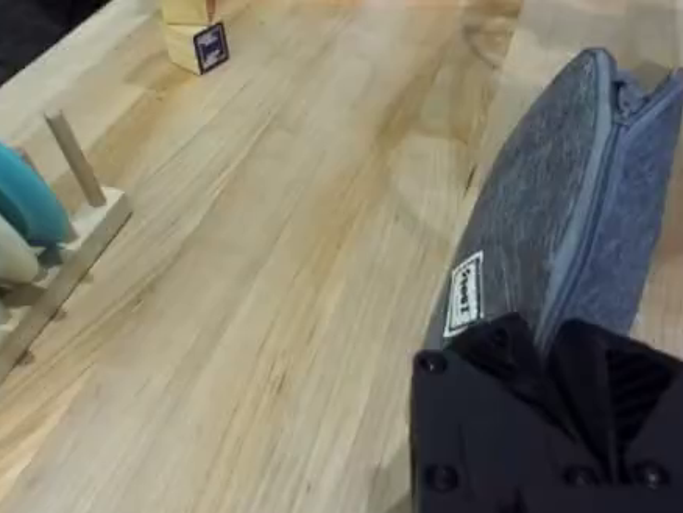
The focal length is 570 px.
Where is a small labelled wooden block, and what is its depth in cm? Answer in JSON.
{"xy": [195, 41], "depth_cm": 38.2}
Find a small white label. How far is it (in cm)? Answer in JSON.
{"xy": [465, 311], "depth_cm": 22.9}
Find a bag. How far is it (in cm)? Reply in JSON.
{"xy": [559, 239], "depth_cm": 21.3}
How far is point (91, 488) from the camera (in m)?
0.23
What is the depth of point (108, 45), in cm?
41.2
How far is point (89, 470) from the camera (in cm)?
23.0
